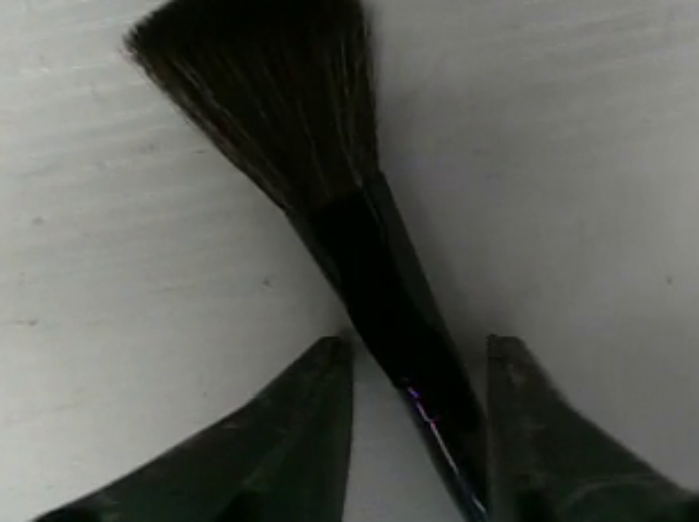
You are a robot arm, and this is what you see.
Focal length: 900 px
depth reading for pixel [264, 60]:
0.121 m
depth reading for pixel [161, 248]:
0.141 m
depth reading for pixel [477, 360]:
0.151 m
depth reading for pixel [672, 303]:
0.145 m
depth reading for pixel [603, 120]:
0.129 m
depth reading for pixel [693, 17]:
0.121 m
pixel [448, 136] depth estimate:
0.131 m
